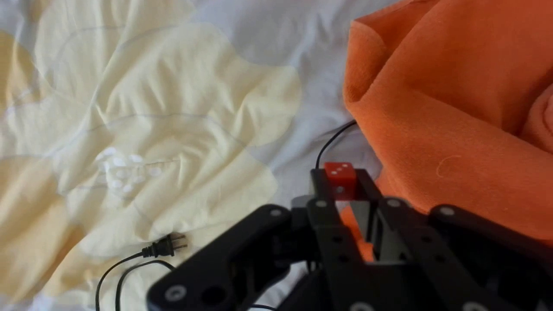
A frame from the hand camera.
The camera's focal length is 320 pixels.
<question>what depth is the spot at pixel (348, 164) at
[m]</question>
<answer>~0.166m.</answer>
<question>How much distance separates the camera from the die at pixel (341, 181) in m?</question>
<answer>~0.153m.</answer>
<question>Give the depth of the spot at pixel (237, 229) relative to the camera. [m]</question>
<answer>~0.110m.</answer>
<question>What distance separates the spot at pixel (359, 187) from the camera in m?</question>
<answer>~0.148m.</answer>
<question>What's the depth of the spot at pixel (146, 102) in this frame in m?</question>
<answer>~0.342m.</answer>
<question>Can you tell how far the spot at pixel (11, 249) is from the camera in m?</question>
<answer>~0.398m.</answer>
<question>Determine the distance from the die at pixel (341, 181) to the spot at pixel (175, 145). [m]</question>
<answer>~0.259m.</answer>
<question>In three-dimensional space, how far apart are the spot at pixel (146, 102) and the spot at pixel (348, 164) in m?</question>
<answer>~0.259m.</answer>
